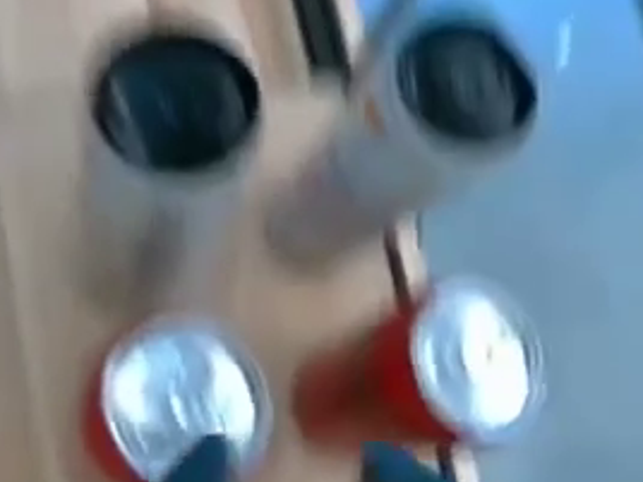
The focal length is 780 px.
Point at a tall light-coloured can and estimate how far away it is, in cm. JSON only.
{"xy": [435, 118], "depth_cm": 26.3}
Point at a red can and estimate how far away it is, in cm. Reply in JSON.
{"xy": [430, 380], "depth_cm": 27.8}
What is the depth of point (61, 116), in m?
0.386
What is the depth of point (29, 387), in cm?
40.4
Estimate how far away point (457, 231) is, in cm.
152.4
